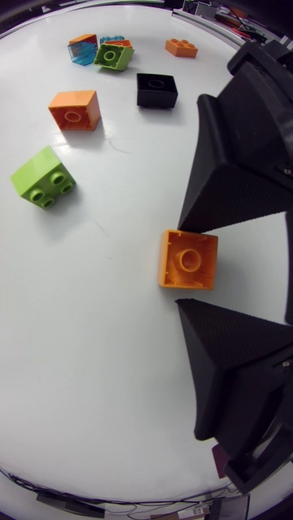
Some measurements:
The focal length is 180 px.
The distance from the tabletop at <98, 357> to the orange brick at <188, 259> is 9.6 centimetres.
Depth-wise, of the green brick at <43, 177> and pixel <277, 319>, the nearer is the green brick at <43, 177>.
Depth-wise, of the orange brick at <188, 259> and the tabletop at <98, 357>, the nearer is the orange brick.
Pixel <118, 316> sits 12.3 centimetres from the camera.
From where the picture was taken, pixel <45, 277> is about 12.1 centimetres away.
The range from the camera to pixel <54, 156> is 8.6 centimetres.
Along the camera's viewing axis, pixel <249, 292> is 12.4 centimetres out.
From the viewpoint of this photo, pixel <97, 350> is 12.5 centimetres away.
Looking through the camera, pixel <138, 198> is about 11.9 centimetres away.
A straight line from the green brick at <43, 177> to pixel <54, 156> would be 1.4 centimetres long.
